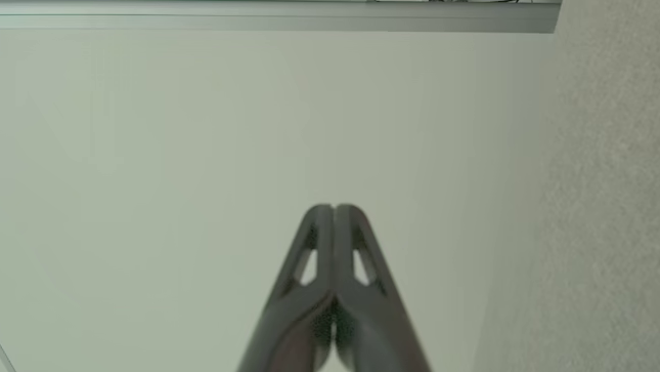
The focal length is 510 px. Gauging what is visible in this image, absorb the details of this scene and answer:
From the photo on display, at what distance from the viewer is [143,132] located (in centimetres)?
78.0

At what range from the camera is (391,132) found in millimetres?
763

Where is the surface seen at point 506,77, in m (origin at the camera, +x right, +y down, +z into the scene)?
(0.247, -0.153, 0.702)

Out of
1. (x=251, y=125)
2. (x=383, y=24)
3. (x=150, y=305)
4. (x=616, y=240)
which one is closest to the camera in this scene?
(x=616, y=240)

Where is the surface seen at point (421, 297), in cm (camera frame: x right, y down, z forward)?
(17.3, 21.1, 95.1)

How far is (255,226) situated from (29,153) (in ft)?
1.242

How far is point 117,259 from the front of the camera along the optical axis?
93.1cm

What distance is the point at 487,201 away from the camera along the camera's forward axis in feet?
2.701

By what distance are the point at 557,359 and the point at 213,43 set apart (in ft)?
1.895

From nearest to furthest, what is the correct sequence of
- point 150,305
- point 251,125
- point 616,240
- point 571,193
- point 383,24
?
point 616,240, point 571,193, point 383,24, point 251,125, point 150,305

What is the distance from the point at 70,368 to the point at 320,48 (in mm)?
940

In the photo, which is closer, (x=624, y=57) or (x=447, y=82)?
(x=624, y=57)

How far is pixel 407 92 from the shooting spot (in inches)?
28.54

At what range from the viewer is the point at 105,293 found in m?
0.984

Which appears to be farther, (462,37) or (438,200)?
(438,200)

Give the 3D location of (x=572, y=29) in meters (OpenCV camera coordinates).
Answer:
(0.160, -0.104, 0.329)

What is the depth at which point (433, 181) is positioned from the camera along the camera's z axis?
80.6 centimetres

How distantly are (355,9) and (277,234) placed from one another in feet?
1.319

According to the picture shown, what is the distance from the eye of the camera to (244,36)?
69.1 centimetres

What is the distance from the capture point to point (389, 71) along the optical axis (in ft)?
2.325

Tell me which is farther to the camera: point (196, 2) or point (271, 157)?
point (271, 157)

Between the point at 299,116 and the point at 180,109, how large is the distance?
0.177 m

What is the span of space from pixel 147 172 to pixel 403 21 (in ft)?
1.522
